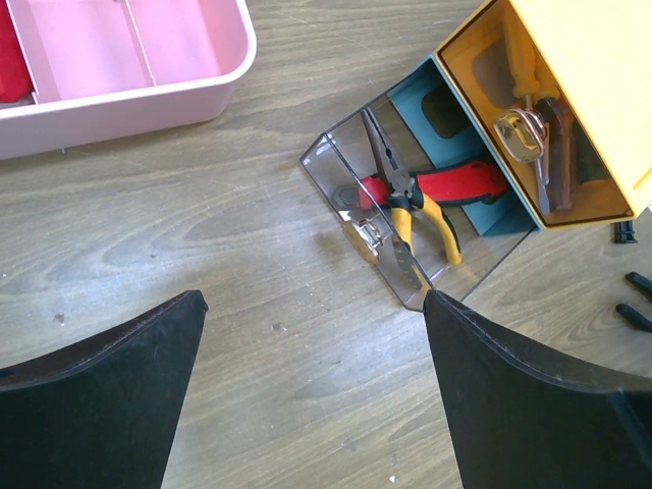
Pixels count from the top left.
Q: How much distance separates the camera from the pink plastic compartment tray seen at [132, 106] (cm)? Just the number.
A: 23
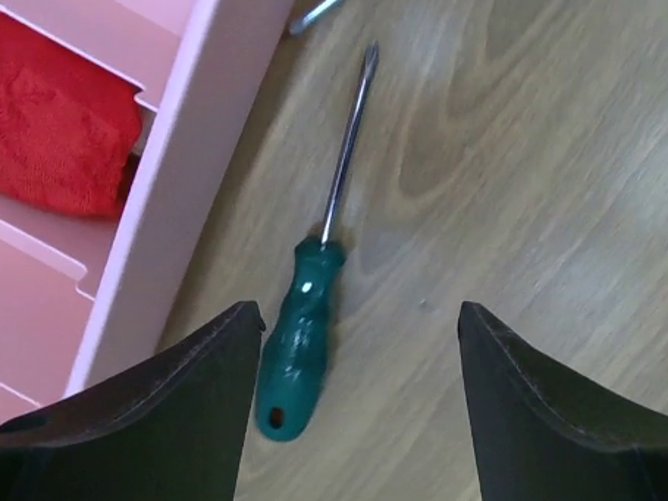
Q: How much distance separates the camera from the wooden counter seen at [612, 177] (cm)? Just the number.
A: 19
